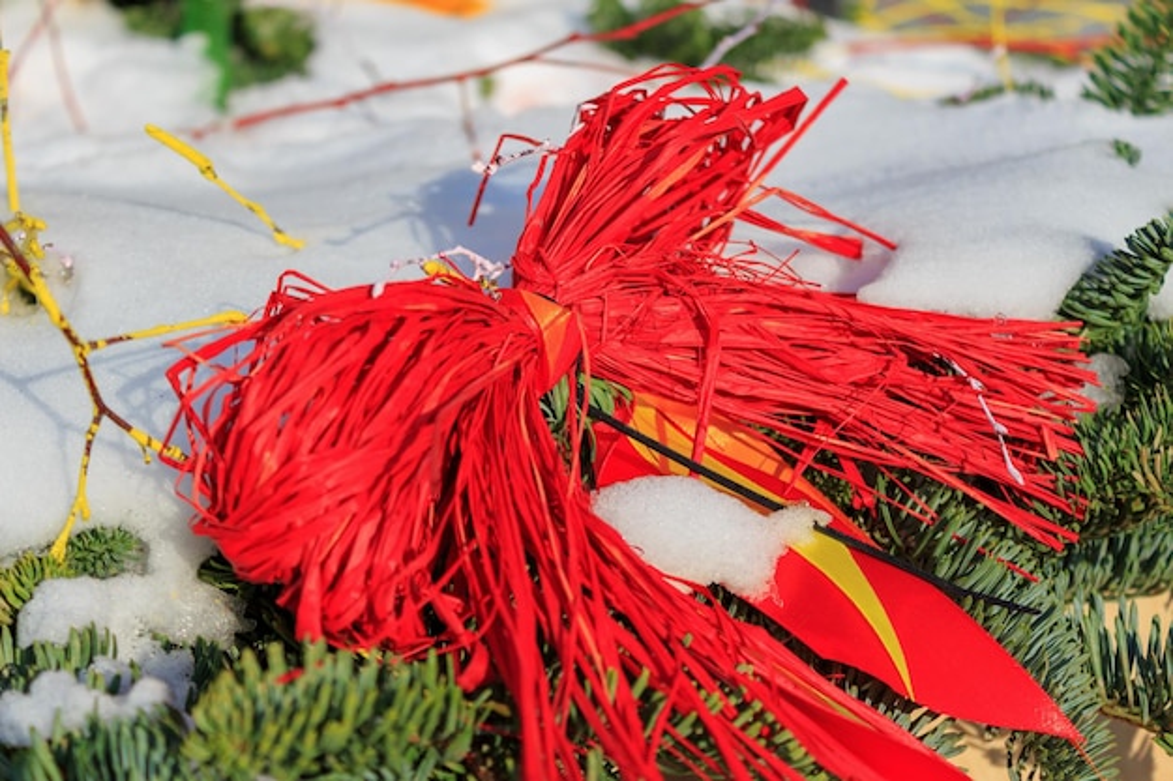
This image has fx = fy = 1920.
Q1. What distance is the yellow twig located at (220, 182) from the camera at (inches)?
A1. Around 21.0 in.

